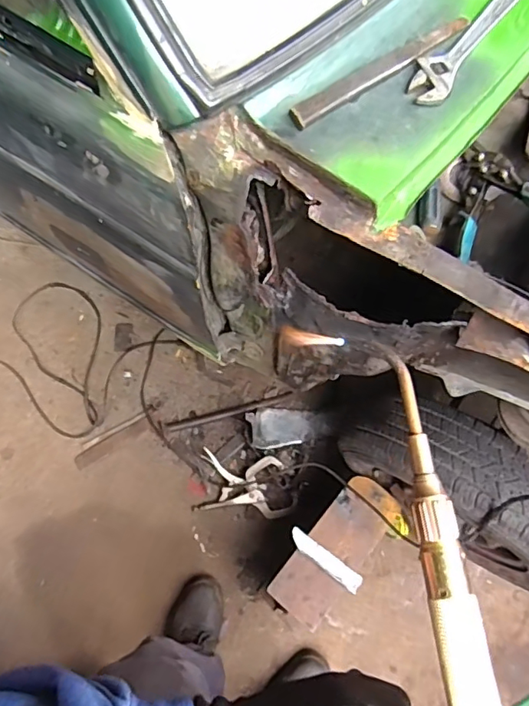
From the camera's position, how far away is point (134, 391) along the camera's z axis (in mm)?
1494

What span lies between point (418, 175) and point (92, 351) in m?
1.189

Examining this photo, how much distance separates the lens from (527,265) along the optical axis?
1.933ft

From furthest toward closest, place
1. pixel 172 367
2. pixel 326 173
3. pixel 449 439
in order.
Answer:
pixel 172 367 → pixel 449 439 → pixel 326 173

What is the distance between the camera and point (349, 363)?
0.746m

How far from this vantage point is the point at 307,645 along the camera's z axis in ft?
4.287

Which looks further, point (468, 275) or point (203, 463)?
point (203, 463)

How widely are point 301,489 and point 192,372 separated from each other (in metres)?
0.450

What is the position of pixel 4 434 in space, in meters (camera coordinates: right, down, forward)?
(-0.714, 0.224, 1.453)

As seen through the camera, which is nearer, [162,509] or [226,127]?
[226,127]

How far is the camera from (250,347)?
3.128 ft

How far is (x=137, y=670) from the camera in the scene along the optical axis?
2.253 feet

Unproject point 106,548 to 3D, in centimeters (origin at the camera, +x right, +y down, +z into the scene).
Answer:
(-39.8, 49.3, 133.8)

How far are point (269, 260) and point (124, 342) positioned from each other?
0.965 metres

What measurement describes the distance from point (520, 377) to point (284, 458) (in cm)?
89.3

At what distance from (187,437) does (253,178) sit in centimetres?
100.3

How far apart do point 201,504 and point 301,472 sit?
27.5cm

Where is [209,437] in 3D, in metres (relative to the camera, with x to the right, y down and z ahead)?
(-0.150, 0.231, 1.446)

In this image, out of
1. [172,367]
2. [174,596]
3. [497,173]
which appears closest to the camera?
[497,173]

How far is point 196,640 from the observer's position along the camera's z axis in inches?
46.73

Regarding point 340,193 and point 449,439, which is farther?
point 449,439

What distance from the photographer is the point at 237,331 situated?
926mm

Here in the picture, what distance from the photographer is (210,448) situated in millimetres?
1438
